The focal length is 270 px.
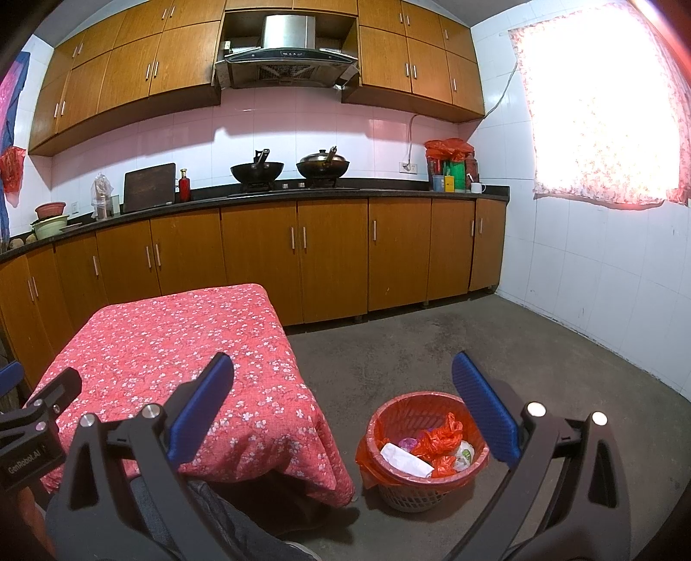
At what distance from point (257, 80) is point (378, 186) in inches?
47.28

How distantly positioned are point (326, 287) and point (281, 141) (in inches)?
42.41

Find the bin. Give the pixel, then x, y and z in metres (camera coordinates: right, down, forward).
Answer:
(391, 417), at (0.117, 0.335, 0.585)

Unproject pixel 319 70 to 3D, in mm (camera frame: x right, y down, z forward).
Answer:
(-158, -1349, 1298)

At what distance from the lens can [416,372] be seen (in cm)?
110.4

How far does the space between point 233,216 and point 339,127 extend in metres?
1.10

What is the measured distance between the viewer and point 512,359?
42.79 inches

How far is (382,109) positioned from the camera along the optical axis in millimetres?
1766

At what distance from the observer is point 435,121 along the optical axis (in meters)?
1.92

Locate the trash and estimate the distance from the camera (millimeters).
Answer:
(434, 445), 455 millimeters

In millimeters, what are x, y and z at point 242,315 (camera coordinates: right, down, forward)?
(-224, 76, 550)

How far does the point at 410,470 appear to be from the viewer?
1.367ft

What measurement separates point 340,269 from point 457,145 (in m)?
1.47

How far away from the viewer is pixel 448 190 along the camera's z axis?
186.7 cm

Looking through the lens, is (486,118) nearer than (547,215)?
No

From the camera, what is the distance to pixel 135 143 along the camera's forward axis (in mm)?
1261

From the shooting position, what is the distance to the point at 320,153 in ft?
4.71

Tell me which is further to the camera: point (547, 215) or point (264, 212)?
point (547, 215)

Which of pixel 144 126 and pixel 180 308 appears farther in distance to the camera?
pixel 144 126
